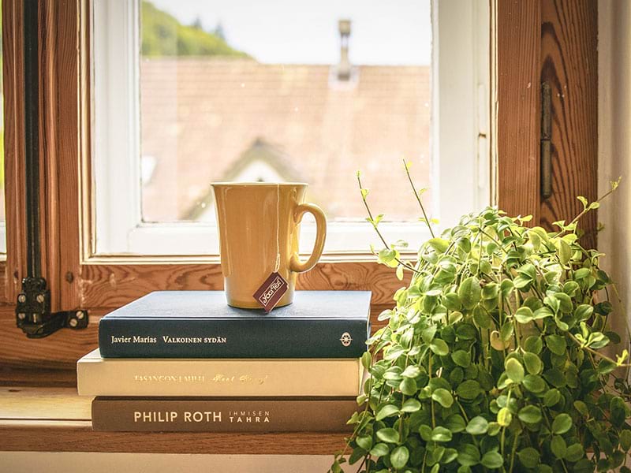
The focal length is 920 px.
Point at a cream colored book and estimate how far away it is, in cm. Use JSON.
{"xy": [216, 375], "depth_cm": 68.4}
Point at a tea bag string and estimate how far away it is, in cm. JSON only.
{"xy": [278, 225], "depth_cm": 71.7}
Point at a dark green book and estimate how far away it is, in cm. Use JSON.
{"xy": [236, 326], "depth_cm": 68.7}
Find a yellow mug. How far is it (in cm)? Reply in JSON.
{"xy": [262, 237], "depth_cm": 71.5}
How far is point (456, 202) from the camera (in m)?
0.880
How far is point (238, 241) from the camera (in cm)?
71.7
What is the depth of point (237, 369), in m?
0.683
